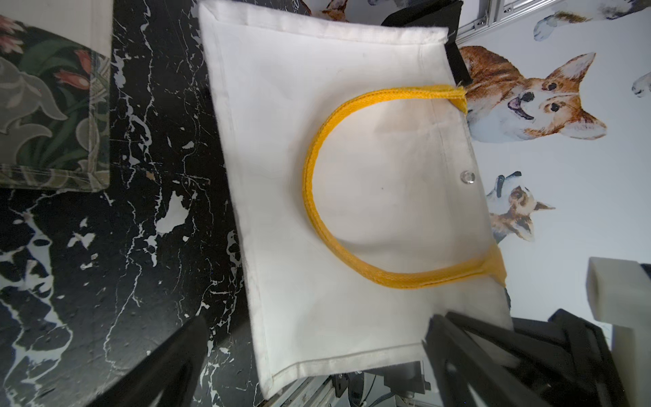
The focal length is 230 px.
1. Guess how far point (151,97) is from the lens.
8.9 in
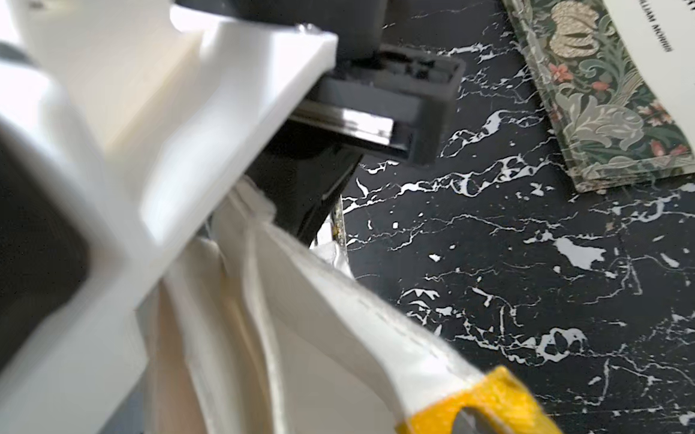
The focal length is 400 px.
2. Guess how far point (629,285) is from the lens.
15.3 in
